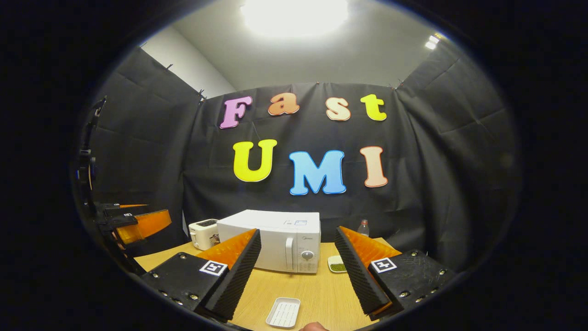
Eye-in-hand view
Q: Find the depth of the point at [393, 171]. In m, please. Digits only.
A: 0.783
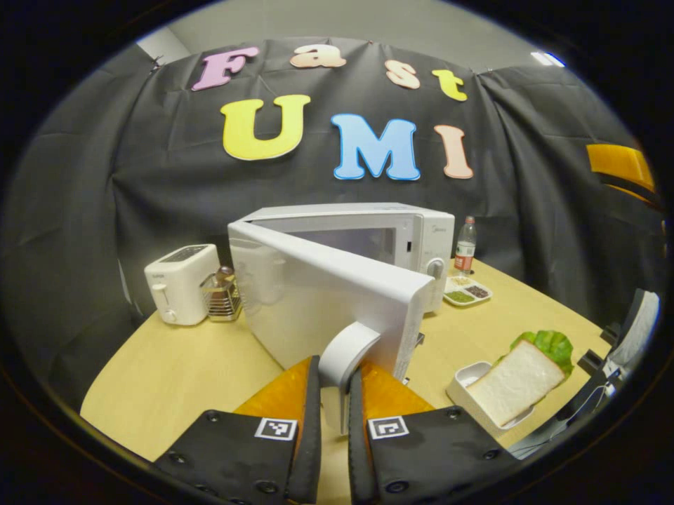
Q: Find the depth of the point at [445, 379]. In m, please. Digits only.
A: 0.299
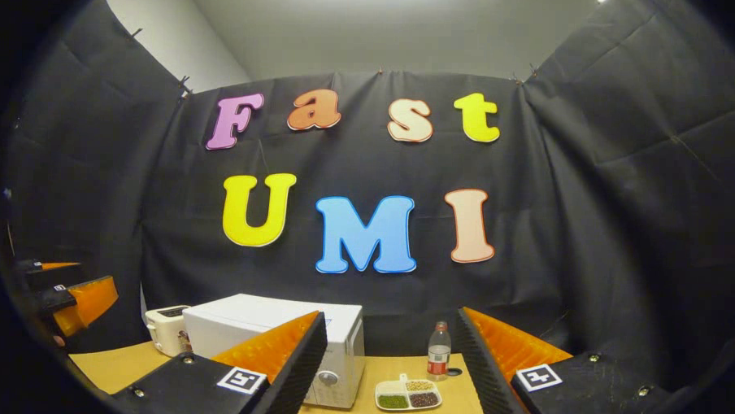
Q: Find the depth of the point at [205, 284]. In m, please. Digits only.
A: 0.848
